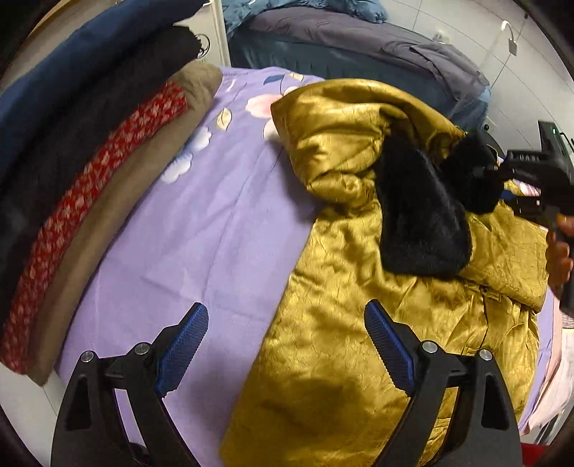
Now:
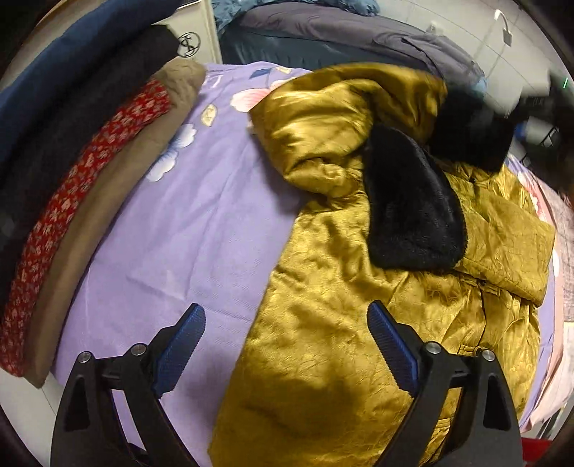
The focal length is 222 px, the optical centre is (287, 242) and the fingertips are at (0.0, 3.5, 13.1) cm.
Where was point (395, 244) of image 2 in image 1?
[406, 251]
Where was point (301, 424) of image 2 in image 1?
[315, 422]
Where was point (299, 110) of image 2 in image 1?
[325, 123]
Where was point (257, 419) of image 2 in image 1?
[271, 418]
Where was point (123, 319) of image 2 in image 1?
[135, 320]
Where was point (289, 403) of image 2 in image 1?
[304, 401]
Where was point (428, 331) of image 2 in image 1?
[435, 333]
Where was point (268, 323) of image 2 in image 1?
[287, 324]
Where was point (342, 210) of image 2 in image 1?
[358, 218]
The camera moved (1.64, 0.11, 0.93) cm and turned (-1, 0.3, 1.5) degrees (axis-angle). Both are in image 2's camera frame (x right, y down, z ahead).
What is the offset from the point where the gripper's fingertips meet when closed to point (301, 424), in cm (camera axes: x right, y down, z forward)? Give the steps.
Same point in image 1: (315, 422)
Lens distortion: too large to triangulate
Estimated depth ≈ 13.9 cm
Right of the camera ≈ 1.2 cm
Down from the camera ≈ 15.3 cm
Offset = (right, down, depth) − fingertips = (1.2, 15.3, 13.9) − (0.0, 3.5, 13.1) = (1.2, 11.8, 0.8) cm
Is that point where the fingertips would close? no
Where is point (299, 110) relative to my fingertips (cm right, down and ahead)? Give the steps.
Same point in image 1: (325, 123)
Lens distortion: too large to triangulate
Estimated depth ≈ 20.7 cm
Right of the camera ≈ 1.2 cm
Down from the camera ≈ -14.1 cm
Offset = (right, down, depth) − fingertips = (1.2, -14.1, 20.7) − (0.0, 3.5, 13.1) = (1.2, -17.6, 7.6) cm
Is that point where the fingertips would close? no
